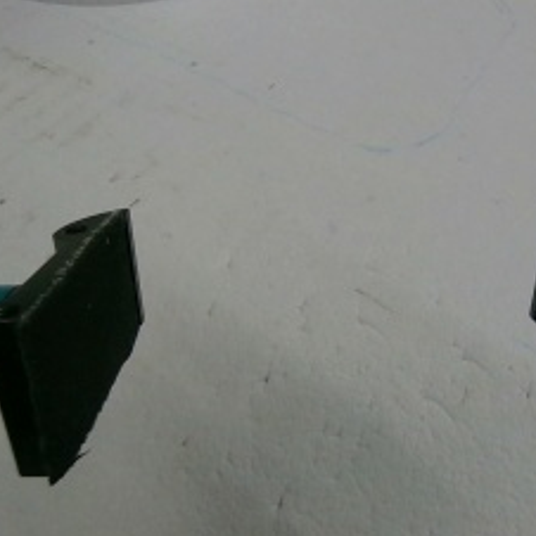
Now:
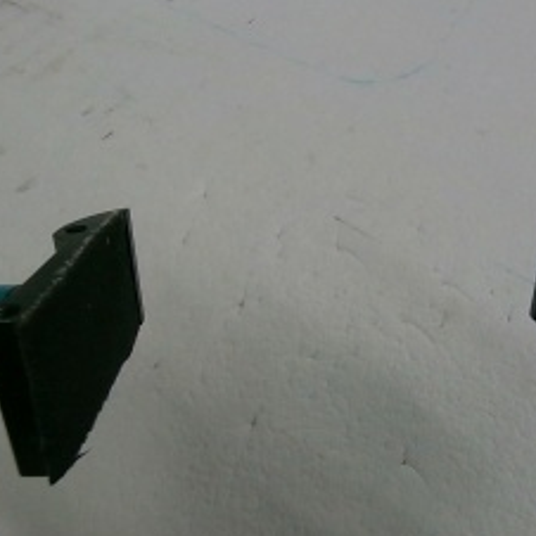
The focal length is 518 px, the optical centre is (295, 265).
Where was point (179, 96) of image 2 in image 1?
[203, 162]
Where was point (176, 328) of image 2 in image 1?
[203, 404]
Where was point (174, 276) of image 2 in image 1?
[200, 349]
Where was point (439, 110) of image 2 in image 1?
[455, 179]
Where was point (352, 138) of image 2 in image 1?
[371, 208]
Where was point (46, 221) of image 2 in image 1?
hidden
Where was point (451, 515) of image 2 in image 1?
out of view
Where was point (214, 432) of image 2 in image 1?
[242, 515]
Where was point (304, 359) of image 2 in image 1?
[329, 438]
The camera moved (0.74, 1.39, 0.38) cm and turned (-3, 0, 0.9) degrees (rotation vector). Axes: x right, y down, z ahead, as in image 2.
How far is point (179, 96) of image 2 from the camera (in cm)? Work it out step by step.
Match in image 1: (203, 162)
Lens distortion: small
With the camera's turn undone = (203, 162) rotated by (3, 0, -0.9) degrees = (200, 135)
Shift in y = 135 - 96 = 39 px
Pixels from centre = 135 - 265 = -130 px
Depth = (focal length * move down - pixels from centre * move ahead) / shift = (518 * 1.39 - (-130) * 0.38) / 39 = (720.02 - (-49.4)) / 39 = 769.42 / 39 = 19.7 cm
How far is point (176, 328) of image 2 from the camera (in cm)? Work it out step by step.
Match in image 1: (203, 404)
Lens distortion: small
With the camera's turn undone = (203, 404) rotated by (3, 0, -0.9) degrees = (206, 377)
Shift in y = 377 - 328 = 49 px
Pixels from centre = 377 - 265 = 112 px
Depth = (focal length * move down - pixels from centre * move ahead) / shift = (518 * 1.39 - 112 * 0.38) / 49 = (720.02 - 42.56) / 49 = 677.46 / 49 = 13.8 cm
